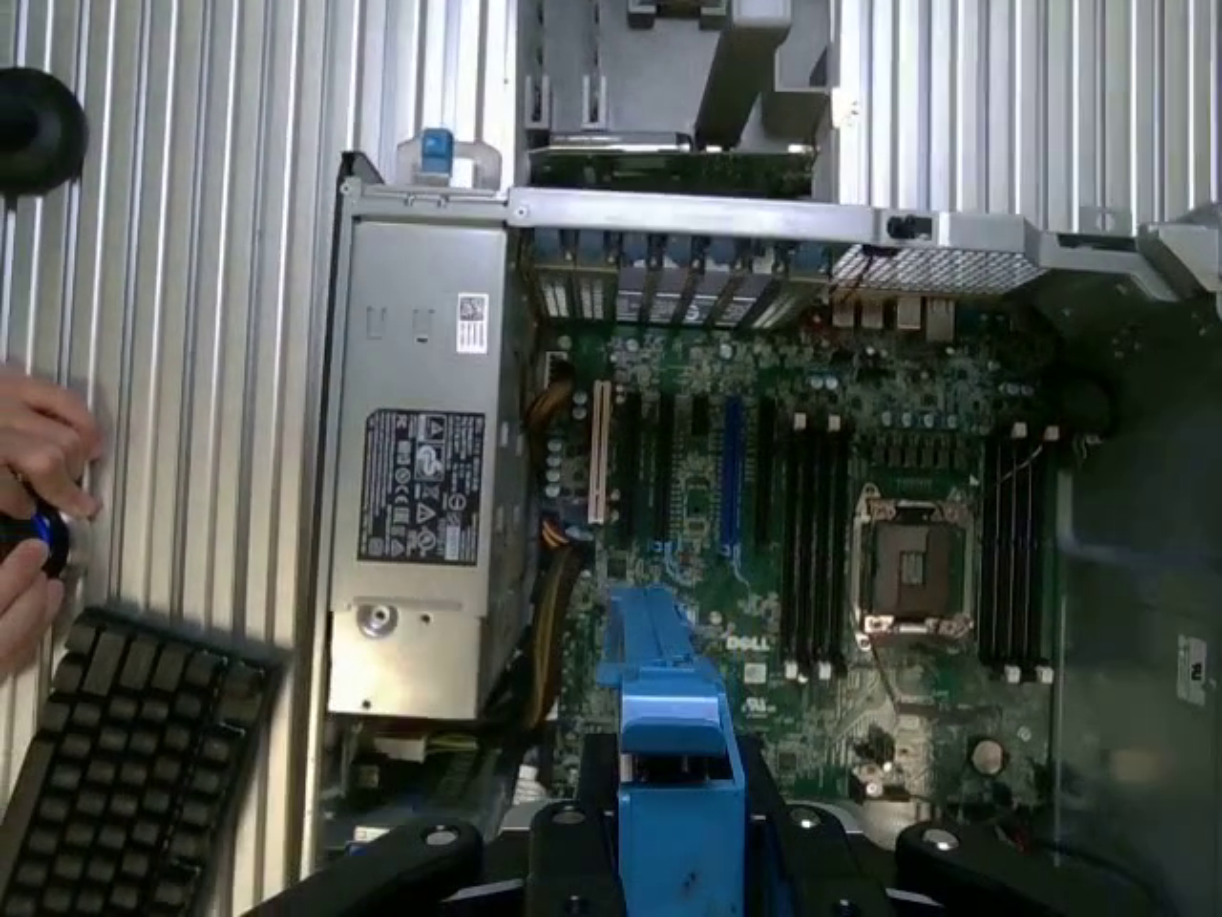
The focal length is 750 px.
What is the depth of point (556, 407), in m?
0.404
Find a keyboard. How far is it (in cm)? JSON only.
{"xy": [134, 774], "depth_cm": 43.7}
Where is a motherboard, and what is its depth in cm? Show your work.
Pixel: (833, 486)
Opposite edges: (549, 544), (1055, 557)
Apparent span = √((1055 − 549)² + (557 − 544)²) = 506 px
Physical span ≈ 31.6 cm
Distance = focal length × physical span ÷ apparent span = 750 × 31.6 ÷ 506 = 46.8 cm
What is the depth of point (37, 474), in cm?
43.5
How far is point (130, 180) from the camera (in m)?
0.490
